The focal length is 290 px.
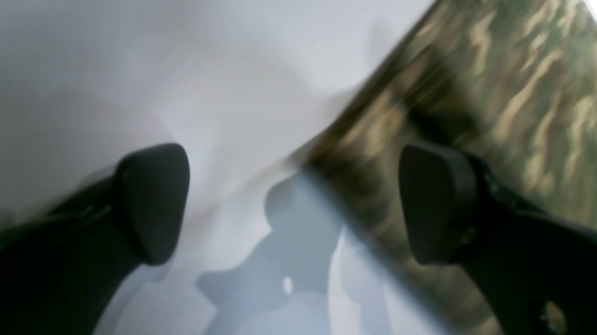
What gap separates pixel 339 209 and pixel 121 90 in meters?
0.11

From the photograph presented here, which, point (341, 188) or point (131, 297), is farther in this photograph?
point (341, 188)

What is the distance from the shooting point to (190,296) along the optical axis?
0.11 metres

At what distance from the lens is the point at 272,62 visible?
142 mm

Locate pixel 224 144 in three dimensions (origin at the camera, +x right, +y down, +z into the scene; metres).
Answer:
(-0.032, -0.010, 0.123)

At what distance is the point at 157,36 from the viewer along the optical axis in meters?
0.12

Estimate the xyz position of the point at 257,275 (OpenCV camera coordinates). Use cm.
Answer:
(-1.7, 4.6, 12.0)

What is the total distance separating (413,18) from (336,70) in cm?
7.2

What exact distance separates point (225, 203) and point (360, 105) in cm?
8.6

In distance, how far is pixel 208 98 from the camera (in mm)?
124

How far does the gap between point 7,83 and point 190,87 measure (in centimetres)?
5.9

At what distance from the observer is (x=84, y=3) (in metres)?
0.11

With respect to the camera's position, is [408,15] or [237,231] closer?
[237,231]

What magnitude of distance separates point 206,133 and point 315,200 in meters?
0.06

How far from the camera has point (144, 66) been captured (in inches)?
4.56

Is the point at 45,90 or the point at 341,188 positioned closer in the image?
the point at 45,90

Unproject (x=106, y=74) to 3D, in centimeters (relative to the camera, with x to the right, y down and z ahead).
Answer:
(-7.2, -3.5, 10.9)

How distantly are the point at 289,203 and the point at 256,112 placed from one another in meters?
0.04

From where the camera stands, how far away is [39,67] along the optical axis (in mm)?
100

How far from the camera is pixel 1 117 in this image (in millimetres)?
92

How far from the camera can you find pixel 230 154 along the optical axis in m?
0.12
